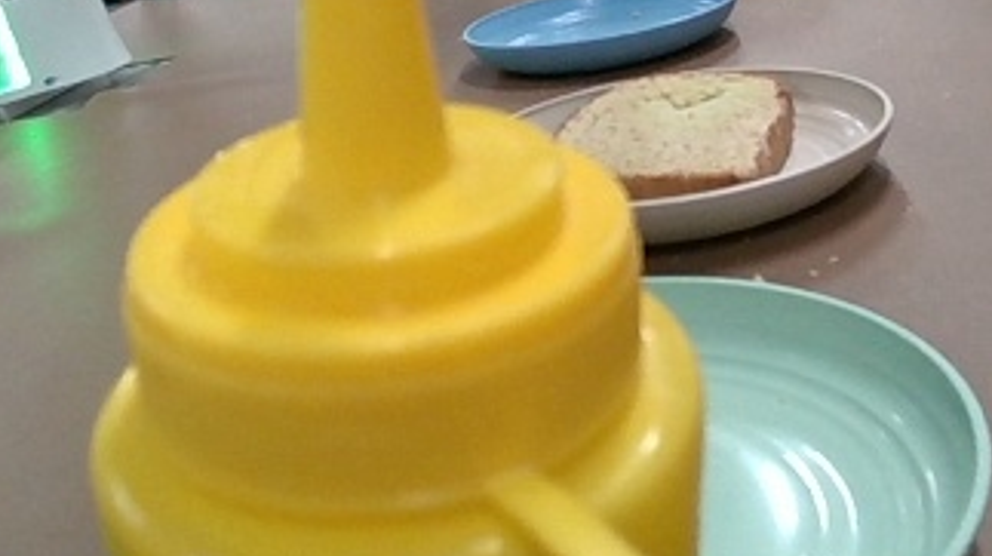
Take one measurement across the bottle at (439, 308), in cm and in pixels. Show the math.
True span: about 4.3 cm
Edges: (127, 308), (664, 308)
Span in the image = 664 - 127 = 537 px
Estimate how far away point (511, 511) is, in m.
0.082
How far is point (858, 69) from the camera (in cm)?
68.5
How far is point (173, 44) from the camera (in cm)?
119.5
